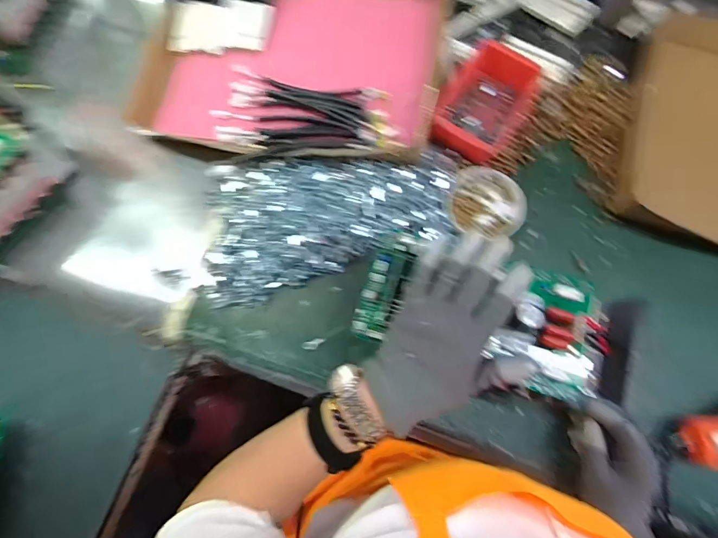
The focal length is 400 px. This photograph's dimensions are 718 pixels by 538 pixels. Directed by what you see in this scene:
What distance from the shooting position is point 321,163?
528 millimetres

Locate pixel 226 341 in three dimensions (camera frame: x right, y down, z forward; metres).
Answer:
(-0.172, 0.094, 0.521)

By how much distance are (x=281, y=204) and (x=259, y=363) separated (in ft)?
0.692

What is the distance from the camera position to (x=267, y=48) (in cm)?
62.2

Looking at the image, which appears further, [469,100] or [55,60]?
[55,60]

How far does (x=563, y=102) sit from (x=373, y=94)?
267 mm

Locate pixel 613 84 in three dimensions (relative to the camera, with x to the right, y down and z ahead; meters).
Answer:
(0.350, -0.253, 0.554)

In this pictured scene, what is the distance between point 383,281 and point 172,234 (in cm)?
40.1

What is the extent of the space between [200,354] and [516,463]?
0.419 meters

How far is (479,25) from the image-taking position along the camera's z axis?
2.035ft

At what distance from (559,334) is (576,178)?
0.263 m

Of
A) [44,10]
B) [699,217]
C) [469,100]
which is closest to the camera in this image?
[469,100]

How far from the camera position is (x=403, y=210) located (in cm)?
53.5

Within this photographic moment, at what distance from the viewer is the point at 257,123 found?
0.567 m

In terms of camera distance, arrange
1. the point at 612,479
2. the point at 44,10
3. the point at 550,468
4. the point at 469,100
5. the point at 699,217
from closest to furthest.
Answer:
1. the point at 612,479
2. the point at 550,468
3. the point at 469,100
4. the point at 44,10
5. the point at 699,217

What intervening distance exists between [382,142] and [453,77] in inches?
6.22

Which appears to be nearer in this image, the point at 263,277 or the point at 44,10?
the point at 263,277

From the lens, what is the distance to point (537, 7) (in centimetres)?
61.9

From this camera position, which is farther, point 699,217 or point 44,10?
point 699,217

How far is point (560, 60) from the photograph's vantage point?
22.51 inches

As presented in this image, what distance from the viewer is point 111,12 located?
0.713 meters

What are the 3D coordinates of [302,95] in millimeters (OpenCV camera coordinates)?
(-81, -251, 581)

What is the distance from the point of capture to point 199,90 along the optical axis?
0.583 m
